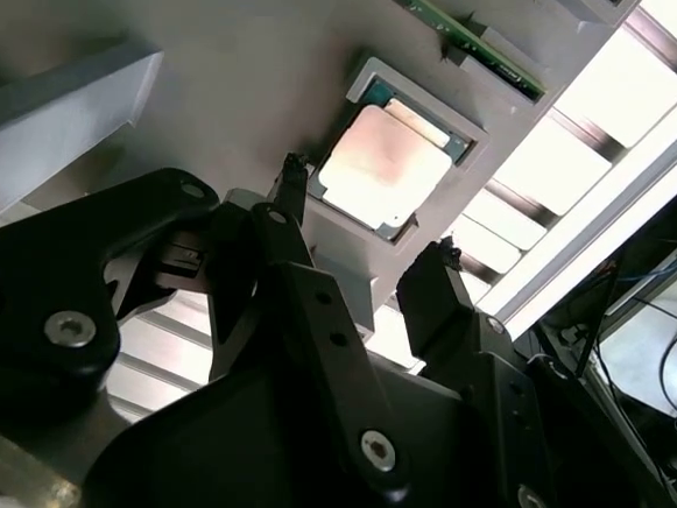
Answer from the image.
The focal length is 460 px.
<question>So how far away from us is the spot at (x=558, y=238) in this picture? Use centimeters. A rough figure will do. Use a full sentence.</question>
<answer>Along the camera's viewing axis, the spot at (x=558, y=238) is 23 cm out.</answer>
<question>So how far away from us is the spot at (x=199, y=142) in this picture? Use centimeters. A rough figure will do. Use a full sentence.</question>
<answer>Along the camera's viewing axis, the spot at (x=199, y=142) is 20 cm out.</answer>
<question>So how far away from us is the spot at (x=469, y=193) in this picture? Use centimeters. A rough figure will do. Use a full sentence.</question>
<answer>Along the camera's viewing axis, the spot at (x=469, y=193) is 21 cm out.</answer>
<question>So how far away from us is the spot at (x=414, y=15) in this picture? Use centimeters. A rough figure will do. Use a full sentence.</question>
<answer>Along the camera's viewing axis, the spot at (x=414, y=15) is 17 cm out.</answer>
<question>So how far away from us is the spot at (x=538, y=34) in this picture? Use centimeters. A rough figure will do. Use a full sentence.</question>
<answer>Along the camera's viewing axis, the spot at (x=538, y=34) is 17 cm out.</answer>
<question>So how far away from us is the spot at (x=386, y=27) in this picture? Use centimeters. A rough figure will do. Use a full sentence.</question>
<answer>Along the camera's viewing axis, the spot at (x=386, y=27) is 17 cm out.</answer>
